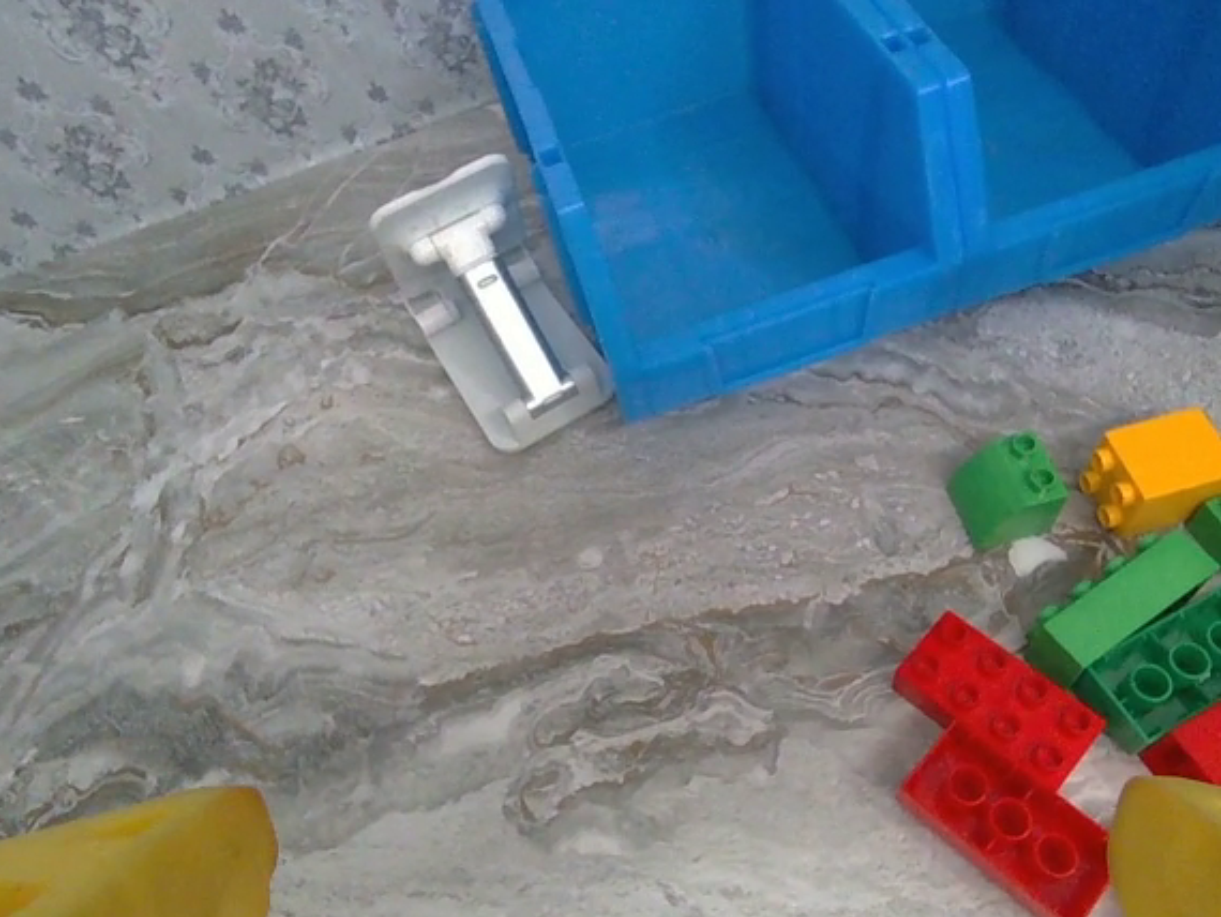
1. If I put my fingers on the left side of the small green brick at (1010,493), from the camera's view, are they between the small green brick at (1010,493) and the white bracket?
yes
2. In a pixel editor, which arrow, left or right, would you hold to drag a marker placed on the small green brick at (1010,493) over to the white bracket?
left
